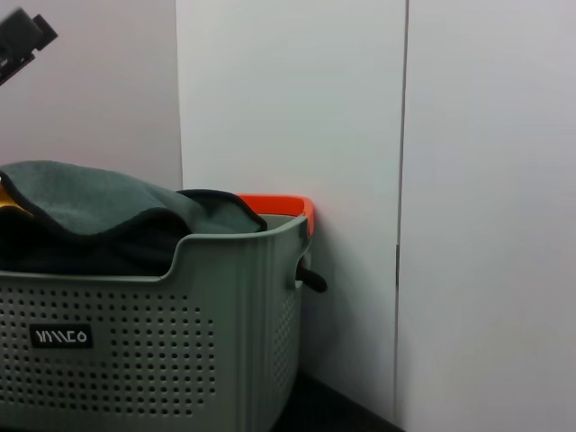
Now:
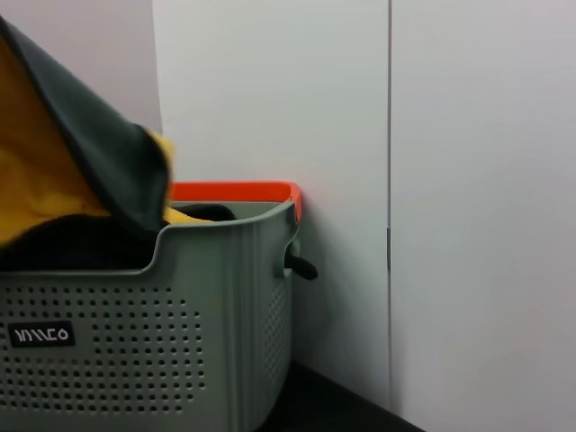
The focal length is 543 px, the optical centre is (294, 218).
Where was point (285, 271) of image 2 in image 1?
[296, 283]
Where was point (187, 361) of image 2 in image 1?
[199, 367]
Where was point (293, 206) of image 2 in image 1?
[306, 221]
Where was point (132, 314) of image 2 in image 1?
[149, 320]
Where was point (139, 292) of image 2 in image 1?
[156, 298]
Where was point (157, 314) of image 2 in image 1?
[173, 321]
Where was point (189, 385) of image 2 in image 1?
[200, 390]
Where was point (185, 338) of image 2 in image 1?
[198, 345]
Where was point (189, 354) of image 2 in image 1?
[201, 360]
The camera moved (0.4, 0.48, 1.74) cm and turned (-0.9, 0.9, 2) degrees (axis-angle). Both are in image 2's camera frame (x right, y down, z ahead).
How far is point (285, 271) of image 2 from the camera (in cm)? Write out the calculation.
Same point in image 1: (296, 283)
Lens distortion: small
Corrected for the turn = (296, 283) rotated by (0.9, -0.9, -2) degrees = (290, 274)
Parallax in x = 290 - 285 = 5 px, too small to triangulate
Estimated depth ≈ 49.6 cm
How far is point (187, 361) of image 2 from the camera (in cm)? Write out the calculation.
Same point in image 1: (199, 367)
Lens distortion: small
Corrected for the turn = (199, 367) rotated by (0.9, -0.9, -2) degrees = (196, 362)
Parallax in x = 196 - 187 = 9 px, too small to triangulate
Estimated depth ≈ 44.1 cm
